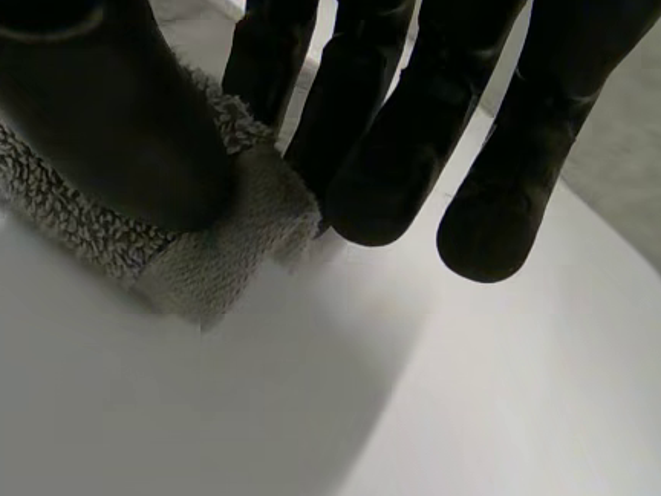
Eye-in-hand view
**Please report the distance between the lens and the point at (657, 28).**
55.7cm from the camera.

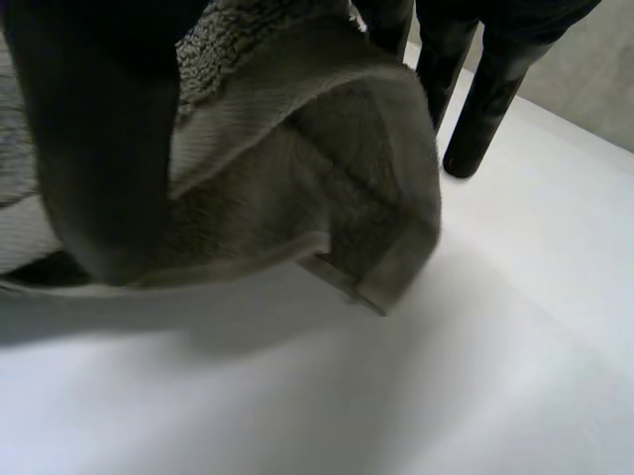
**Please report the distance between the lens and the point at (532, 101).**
67.6cm from the camera.

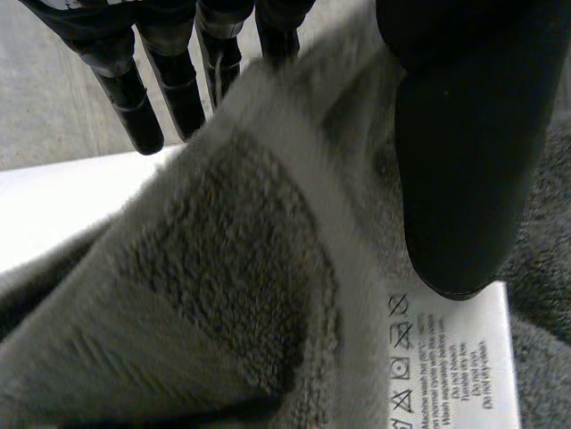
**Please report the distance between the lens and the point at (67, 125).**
58.1cm from the camera.

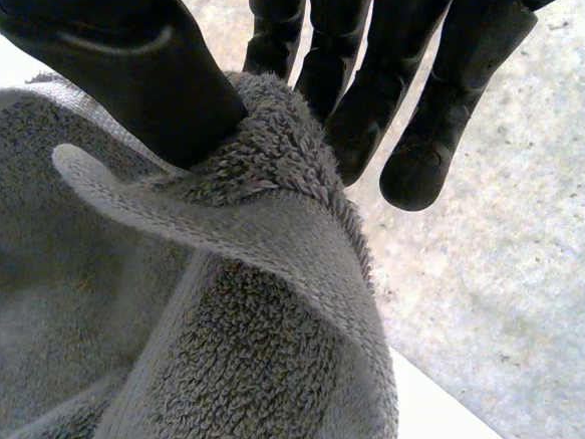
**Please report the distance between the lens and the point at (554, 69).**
59.4cm from the camera.

